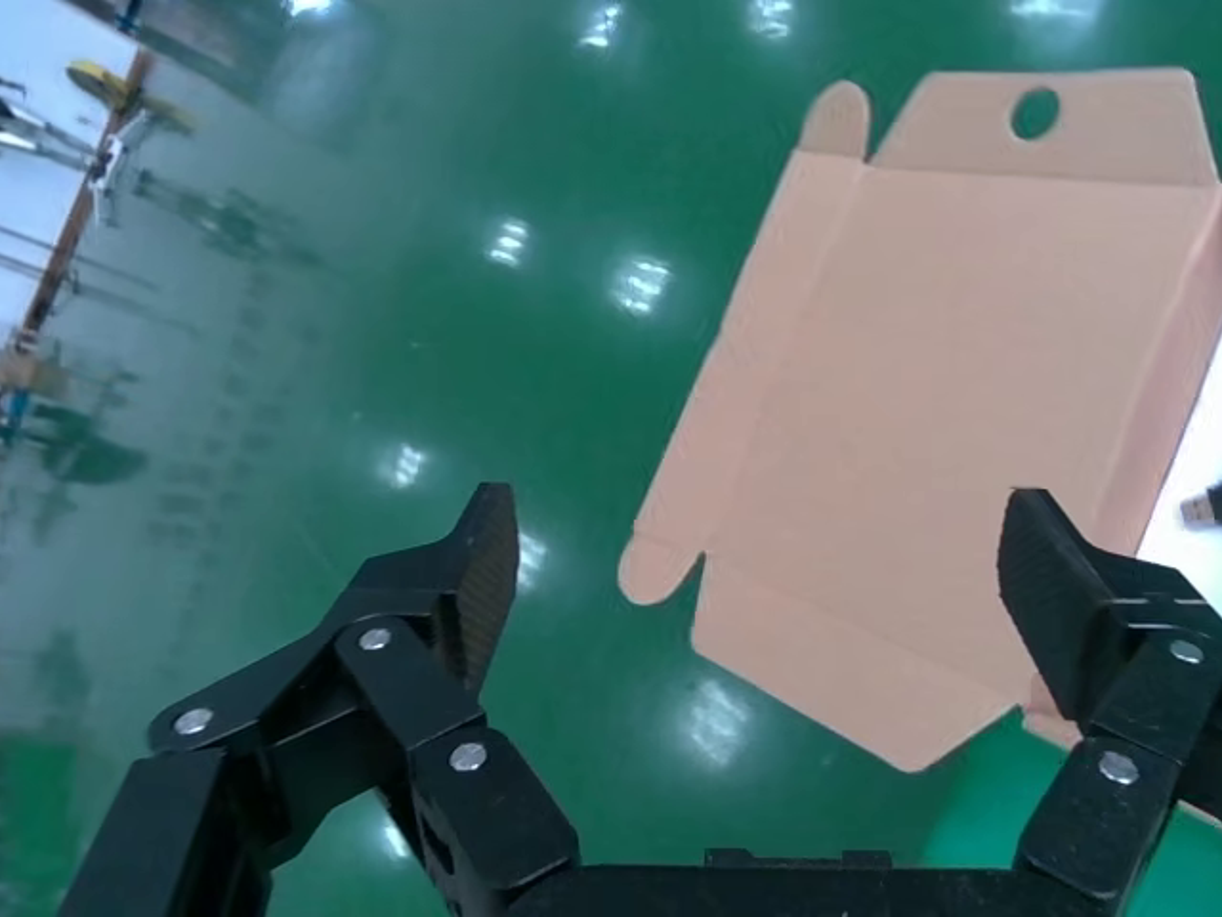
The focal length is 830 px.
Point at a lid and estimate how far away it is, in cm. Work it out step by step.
Location: (972, 381)
Opposite edges: (818, 723), (1058, 75)
Size in the image = sqrt((1058 - 818)^2 + (723 - 75)^2) = 691 px
Actual size ≈ 35.3 cm
Depth = focal length * actual size / size in the image = 830 * 35.3 / 691 = 42.4 cm
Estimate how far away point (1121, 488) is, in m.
0.351
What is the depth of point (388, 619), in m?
0.114
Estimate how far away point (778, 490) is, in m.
0.445
